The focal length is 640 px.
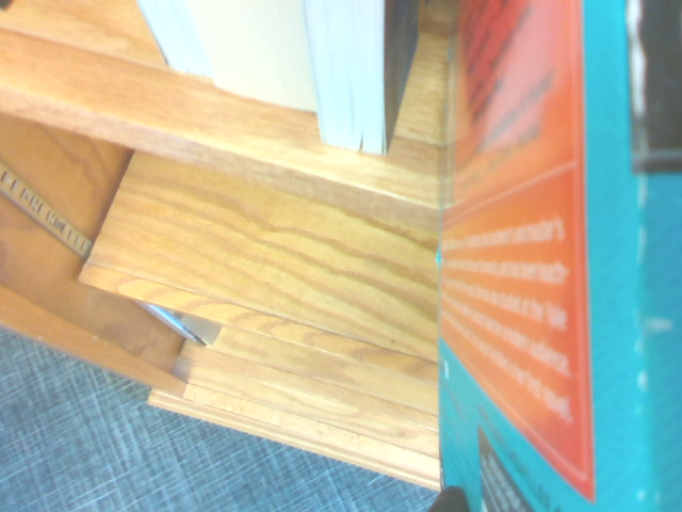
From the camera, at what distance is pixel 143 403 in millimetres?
872

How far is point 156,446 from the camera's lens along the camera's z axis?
2.809ft

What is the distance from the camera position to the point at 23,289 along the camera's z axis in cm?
42.7

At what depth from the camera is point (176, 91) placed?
0.181 metres

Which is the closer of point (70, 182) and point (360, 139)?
point (360, 139)

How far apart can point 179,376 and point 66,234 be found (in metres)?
0.376

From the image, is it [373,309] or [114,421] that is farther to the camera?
[114,421]

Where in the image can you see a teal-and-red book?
[522,245]

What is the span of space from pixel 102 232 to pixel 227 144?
349 mm

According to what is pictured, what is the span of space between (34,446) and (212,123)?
0.825m

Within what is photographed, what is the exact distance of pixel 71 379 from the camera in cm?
88.1

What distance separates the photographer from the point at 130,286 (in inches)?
18.98

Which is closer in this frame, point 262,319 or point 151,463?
point 262,319

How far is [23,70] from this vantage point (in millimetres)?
183

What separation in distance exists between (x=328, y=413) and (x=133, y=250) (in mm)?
387

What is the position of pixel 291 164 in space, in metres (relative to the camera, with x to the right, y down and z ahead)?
(-0.014, -0.023, 0.177)

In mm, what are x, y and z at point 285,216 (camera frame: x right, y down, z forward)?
(-45, -24, 499)

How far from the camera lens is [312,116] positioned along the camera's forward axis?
0.592 ft
